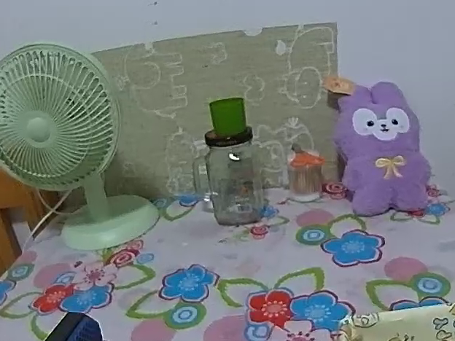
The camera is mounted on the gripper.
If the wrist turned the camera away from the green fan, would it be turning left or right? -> right
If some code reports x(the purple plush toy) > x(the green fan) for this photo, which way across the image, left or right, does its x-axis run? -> right
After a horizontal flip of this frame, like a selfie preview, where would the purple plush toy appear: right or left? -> left
